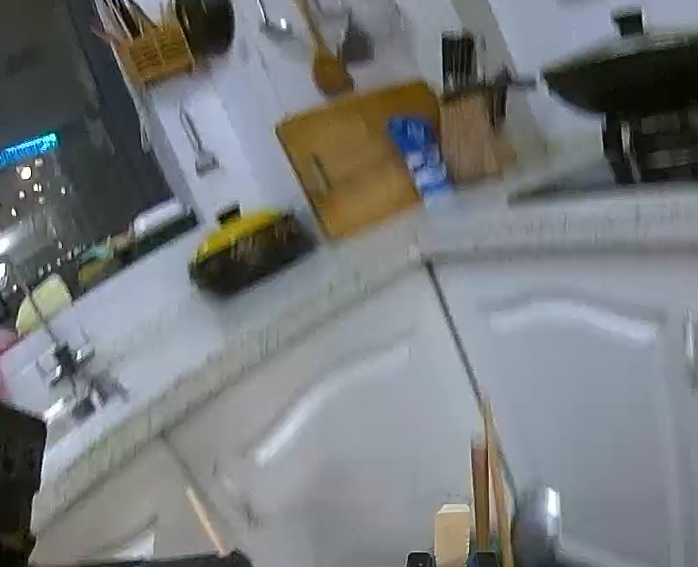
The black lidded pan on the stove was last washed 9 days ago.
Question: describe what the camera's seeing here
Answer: A blurry, tilted view of a kitchen corner with white cabinets, a counter holding a cutting board and lidded cookware, utensils hanging on the wall, and a dark window on the left.

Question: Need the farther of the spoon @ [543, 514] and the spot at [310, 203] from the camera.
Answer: That would be the spot at [310, 203].

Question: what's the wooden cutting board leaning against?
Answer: the white wall

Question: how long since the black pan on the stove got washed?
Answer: 9 days

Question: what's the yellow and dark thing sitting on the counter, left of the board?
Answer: a lidded pot or pan

